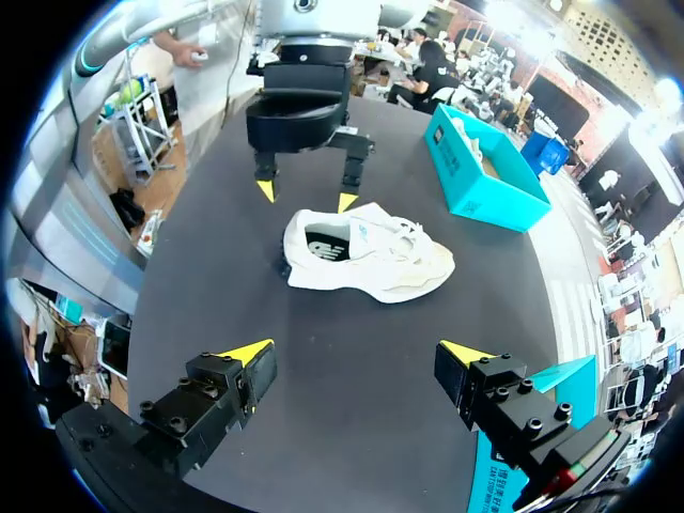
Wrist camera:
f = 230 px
farther from camera (the shoe vs the teal box): The teal box
true width of the shoe: 13.1cm
